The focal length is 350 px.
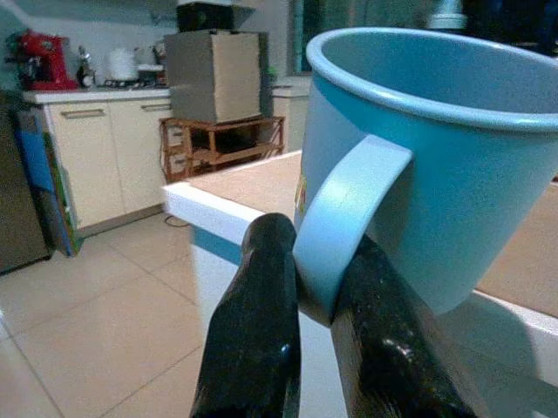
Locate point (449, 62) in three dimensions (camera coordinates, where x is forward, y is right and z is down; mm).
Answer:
(148, 72, -61)

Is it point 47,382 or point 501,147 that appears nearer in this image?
point 501,147

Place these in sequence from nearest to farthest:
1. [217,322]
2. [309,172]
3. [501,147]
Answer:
[217,322]
[501,147]
[309,172]

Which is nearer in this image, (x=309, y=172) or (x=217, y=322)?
(x=217, y=322)

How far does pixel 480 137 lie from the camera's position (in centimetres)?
8.2

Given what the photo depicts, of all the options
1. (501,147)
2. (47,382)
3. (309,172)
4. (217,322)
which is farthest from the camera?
(47,382)

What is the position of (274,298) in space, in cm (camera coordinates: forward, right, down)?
(6.2, -0.1, 1.6)

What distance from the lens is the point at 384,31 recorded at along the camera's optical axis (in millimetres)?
146

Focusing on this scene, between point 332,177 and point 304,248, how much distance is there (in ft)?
0.056

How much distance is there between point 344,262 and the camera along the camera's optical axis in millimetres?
71

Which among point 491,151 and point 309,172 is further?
point 309,172

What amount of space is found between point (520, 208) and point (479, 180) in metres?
0.028

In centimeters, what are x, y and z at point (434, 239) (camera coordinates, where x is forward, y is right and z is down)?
(10.3, 4.5, 1.0)

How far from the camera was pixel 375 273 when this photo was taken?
0.223ft

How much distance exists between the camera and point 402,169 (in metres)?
0.082

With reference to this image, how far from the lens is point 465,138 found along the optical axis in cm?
8.3

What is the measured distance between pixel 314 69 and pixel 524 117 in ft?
0.182

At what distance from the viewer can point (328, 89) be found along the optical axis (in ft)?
0.323

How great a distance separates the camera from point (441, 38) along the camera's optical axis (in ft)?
0.478

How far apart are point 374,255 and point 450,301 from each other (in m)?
0.086

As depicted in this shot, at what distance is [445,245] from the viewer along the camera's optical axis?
105 mm

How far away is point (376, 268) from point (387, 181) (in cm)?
2.0

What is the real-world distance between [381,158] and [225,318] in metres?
0.050
